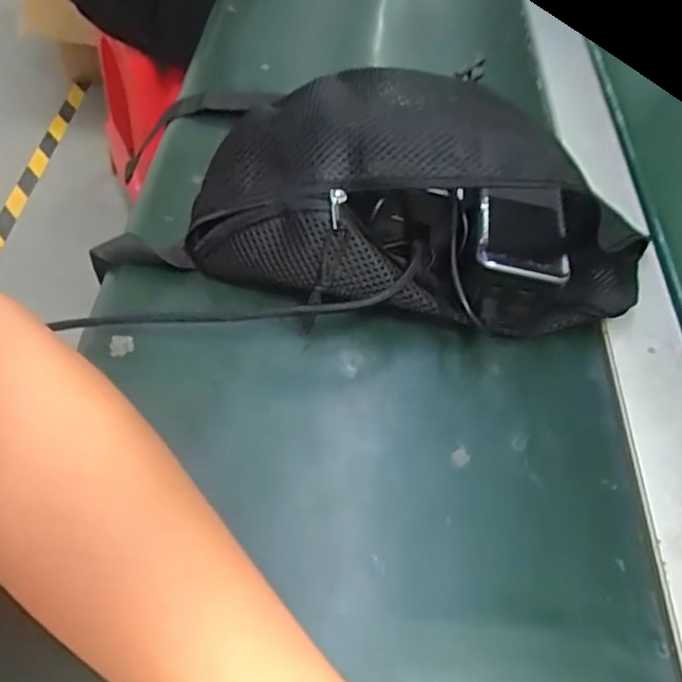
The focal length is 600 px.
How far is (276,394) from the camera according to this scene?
34.1 cm

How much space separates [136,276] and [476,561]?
26.5 centimetres

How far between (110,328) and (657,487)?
305mm

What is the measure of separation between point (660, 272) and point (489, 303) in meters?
0.128

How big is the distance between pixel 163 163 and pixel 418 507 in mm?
406

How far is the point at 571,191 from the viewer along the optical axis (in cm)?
34.4

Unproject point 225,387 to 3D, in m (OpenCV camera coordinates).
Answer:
(-0.065, 0.027, 0.340)

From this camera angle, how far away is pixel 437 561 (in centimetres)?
28.5

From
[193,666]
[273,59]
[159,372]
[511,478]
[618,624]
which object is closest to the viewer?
[193,666]

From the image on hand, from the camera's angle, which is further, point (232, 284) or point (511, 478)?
point (232, 284)

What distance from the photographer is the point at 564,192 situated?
345mm

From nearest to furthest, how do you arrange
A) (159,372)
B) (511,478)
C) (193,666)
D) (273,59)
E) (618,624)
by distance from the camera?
(193,666) < (618,624) < (511,478) < (159,372) < (273,59)

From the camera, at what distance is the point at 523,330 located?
0.358m

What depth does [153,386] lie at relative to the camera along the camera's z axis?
33.6cm

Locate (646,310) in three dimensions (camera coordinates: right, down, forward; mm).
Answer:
(185, -18, 366)

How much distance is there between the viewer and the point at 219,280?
1.239 ft

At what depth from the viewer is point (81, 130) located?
1.484m

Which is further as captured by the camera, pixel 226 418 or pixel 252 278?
pixel 252 278

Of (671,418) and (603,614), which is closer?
(603,614)

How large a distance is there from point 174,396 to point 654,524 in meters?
0.256

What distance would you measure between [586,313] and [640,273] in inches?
2.17

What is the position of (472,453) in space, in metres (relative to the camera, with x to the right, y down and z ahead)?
(0.069, 0.059, 0.316)

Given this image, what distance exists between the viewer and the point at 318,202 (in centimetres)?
33.3
